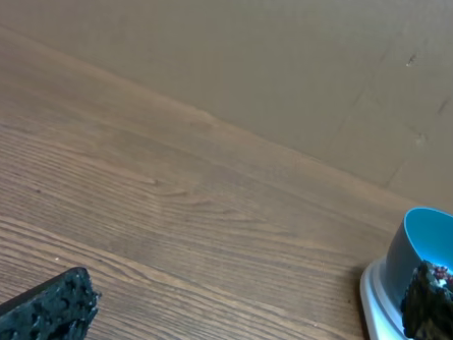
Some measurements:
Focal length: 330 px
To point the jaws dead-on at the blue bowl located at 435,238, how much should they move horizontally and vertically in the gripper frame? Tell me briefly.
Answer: Go 21.3 cm right and 17.4 cm down.
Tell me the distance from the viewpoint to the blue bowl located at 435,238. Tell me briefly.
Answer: Somewhere near 39.2 cm.
